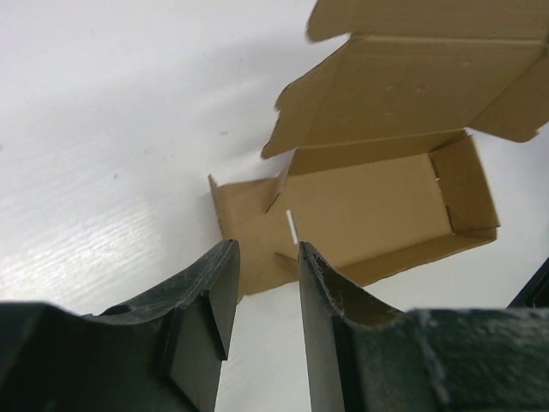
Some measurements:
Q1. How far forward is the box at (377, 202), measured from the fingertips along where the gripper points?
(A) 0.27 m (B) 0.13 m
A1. B

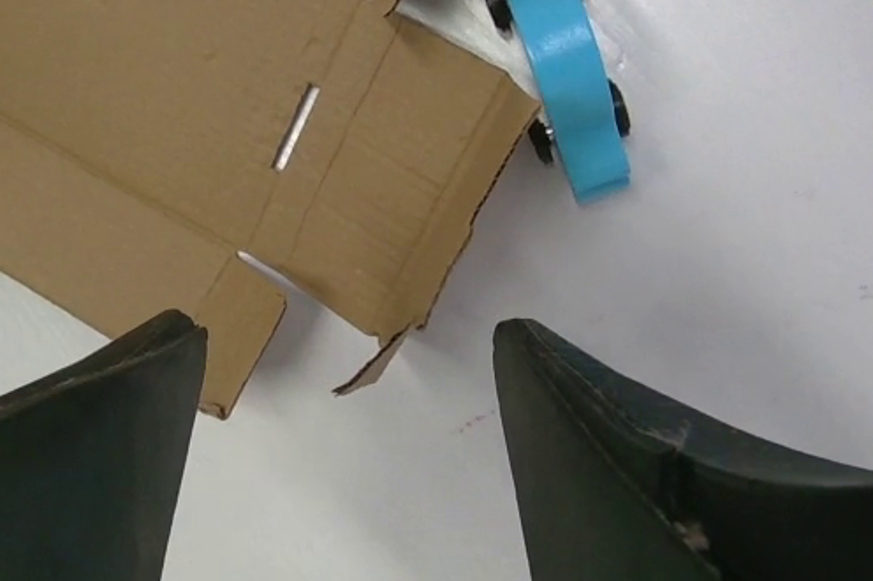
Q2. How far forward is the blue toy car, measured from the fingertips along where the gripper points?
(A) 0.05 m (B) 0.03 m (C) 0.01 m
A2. A

